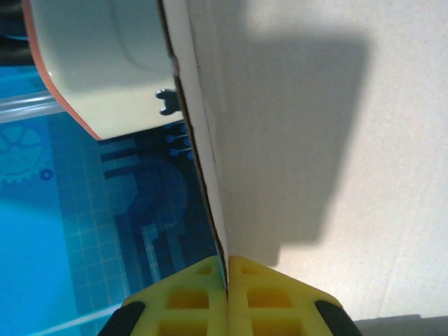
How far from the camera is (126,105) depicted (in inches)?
8.51

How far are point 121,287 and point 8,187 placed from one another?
340 millimetres

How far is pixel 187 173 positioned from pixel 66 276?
341 millimetres

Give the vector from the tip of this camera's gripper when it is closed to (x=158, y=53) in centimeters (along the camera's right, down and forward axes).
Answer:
(-4.6, -11.3, 9.0)

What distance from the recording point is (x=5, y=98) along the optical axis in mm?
615

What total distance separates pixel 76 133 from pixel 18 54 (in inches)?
19.18

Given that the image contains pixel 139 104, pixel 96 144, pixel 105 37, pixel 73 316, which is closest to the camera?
pixel 105 37

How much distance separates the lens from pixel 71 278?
57.8 cm

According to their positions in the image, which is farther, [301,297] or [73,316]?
[73,316]

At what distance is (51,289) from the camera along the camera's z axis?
0.57 metres

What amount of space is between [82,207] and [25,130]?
0.24 meters

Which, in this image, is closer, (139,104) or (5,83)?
(139,104)

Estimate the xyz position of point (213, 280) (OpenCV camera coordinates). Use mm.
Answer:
(-3, 30, 74)

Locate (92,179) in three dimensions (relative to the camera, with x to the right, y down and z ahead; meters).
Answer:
(-0.307, 0.020, 0.634)

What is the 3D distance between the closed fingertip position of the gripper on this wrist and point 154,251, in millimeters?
560

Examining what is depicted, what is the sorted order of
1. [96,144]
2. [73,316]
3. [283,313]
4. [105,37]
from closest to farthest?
[283,313] → [105,37] → [73,316] → [96,144]

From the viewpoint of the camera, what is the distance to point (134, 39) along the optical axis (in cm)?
17.6

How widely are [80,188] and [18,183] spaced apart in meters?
0.14

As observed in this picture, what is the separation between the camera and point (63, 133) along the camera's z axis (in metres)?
0.65

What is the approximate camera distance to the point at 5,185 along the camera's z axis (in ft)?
2.00

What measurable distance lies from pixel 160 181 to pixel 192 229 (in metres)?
0.14

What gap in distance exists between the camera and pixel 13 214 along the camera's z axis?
23.44 inches

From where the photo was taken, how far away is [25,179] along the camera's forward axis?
616mm

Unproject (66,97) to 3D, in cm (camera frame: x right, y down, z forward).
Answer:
(-10.7, -4.9, 18.3)

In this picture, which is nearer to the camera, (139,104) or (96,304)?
(139,104)

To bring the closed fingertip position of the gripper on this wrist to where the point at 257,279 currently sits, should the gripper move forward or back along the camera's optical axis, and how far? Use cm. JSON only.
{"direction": "back", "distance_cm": 1.8}

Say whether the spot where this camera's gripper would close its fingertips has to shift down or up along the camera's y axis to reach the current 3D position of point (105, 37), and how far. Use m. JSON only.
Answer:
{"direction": "up", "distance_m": 0.119}
